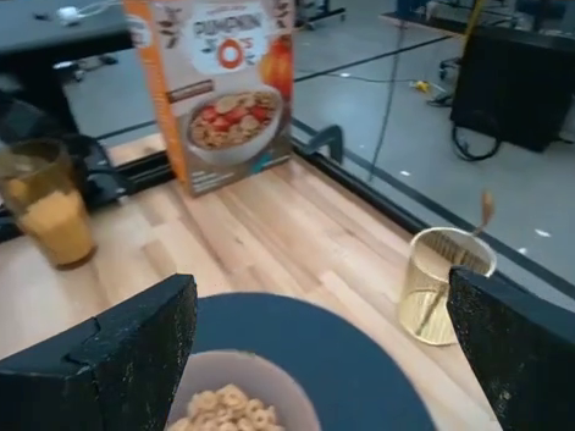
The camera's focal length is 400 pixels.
**How far is the bowl near x=219, y=368 from me, looking through this camera (centimetres)? Digits only.**
35.7

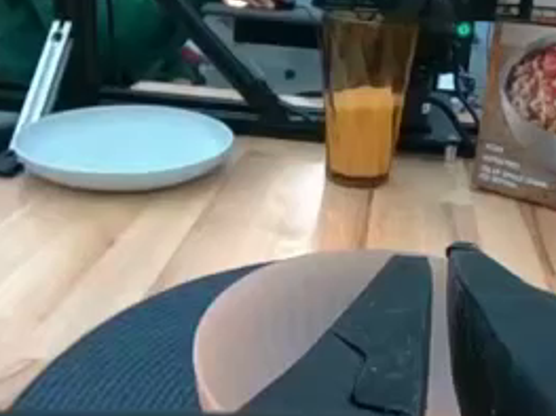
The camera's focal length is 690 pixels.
**How far is the amber cup from me, looking through this camera (centimetres)? Digits only.**
60.6

